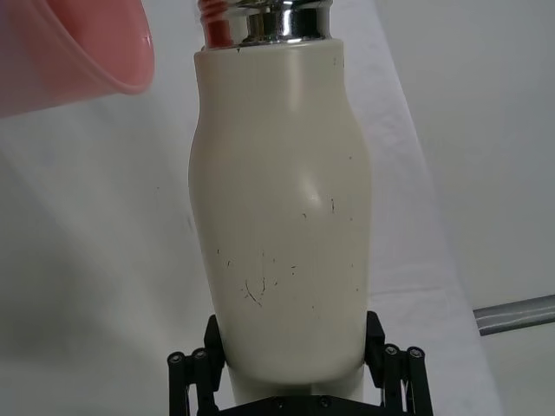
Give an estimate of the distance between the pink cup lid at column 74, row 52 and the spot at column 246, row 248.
72 mm.
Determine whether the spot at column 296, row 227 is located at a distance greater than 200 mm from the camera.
No.
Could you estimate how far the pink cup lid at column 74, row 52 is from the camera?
83 mm.
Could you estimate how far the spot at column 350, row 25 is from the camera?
582 mm.
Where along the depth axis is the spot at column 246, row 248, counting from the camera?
115 mm.
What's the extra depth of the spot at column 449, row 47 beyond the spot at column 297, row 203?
485 mm.
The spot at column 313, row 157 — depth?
103 mm.
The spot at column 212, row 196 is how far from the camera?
111 mm.
